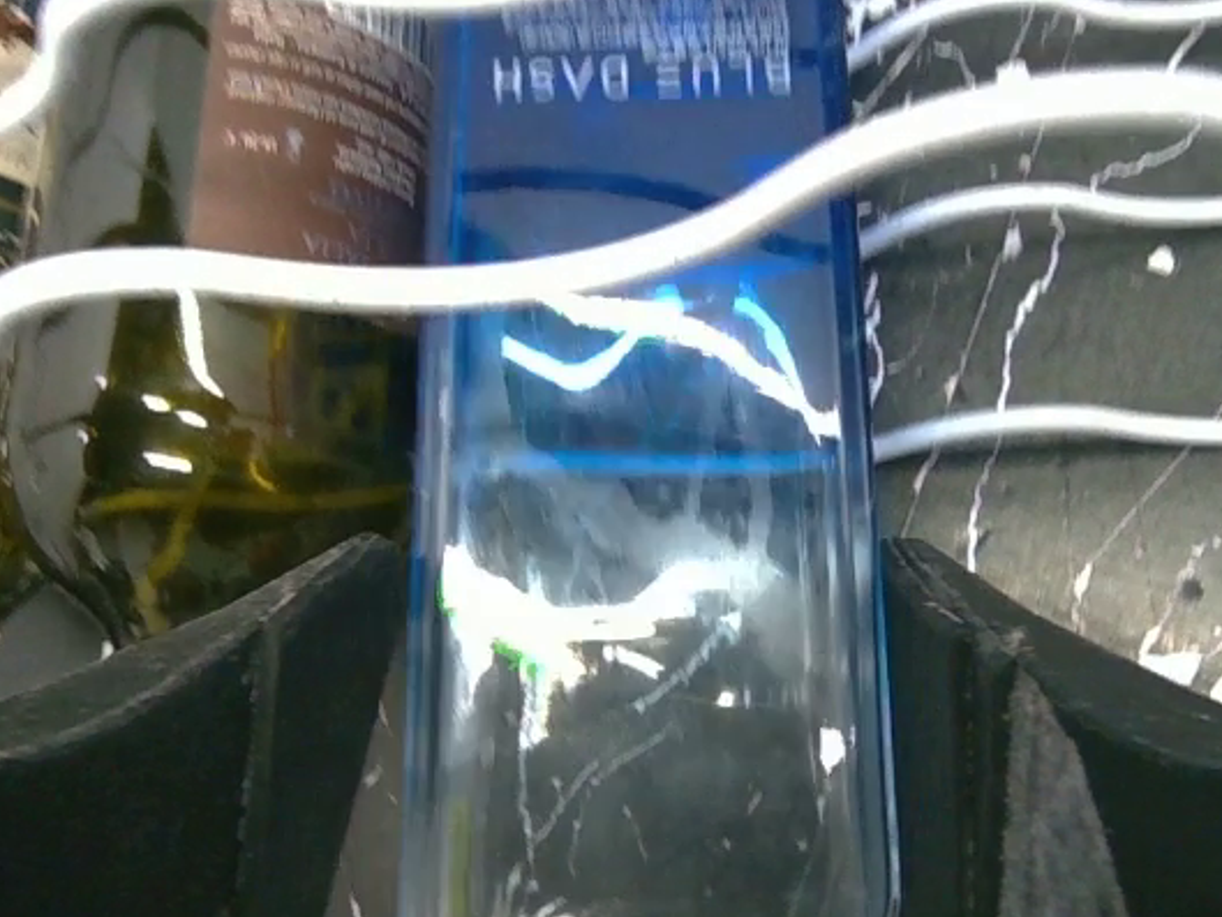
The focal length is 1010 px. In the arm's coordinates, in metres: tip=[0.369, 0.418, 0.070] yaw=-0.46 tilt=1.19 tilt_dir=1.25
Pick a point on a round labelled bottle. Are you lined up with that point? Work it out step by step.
Round labelled bottle: at (211, 426)
Spot straight below the gripper: (632, 560)
Error right in the image ~ -0.067 m
Error up in the image ~ 0.024 m
Image right, in the arm's axes = (cos(yaw), sin(yaw)) = (cos(-0.46), sin(-0.46)) = (0.896, -0.444)
Image up, in the arm's axes = (-sin(yaw), cos(yaw)) = (0.444, 0.896)
Move = error right * image right + error up * image up = -0.067 * (0.896, -0.444) + 0.024 * (0.444, 0.896) = (-0.049, 0.051) m
Goal = tip + move = (0.369, 0.418) + (-0.049, 0.051) = (0.320, 0.469) m
Distance to move = sqrt((-0.049)**2 + 0.051**2) = 0.071 m
Lined up (within 0.02 m)? 0.071 >= 0.02, so no
